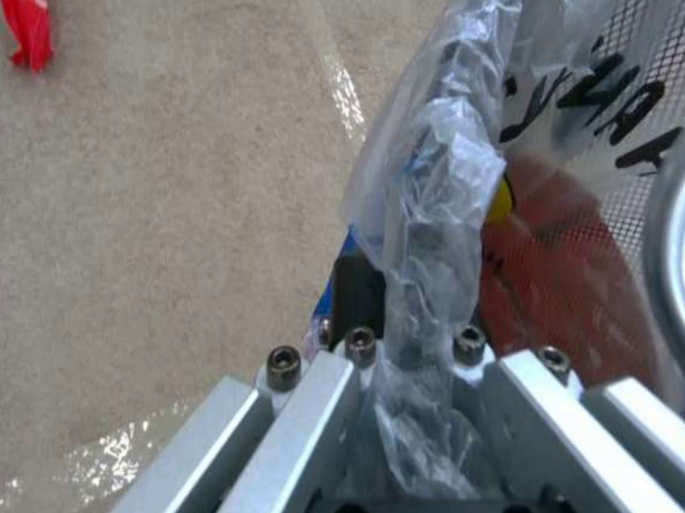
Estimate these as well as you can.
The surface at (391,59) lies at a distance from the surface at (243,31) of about 10 inches.
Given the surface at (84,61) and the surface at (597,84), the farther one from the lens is the surface at (84,61).
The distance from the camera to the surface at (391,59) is 27 inches.
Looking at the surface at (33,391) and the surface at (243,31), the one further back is the surface at (243,31).
